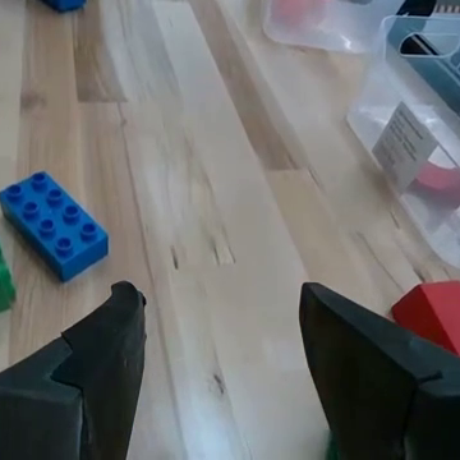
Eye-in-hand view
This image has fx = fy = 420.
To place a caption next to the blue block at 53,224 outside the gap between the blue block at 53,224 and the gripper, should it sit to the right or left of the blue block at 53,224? left
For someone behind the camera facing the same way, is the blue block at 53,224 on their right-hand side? no
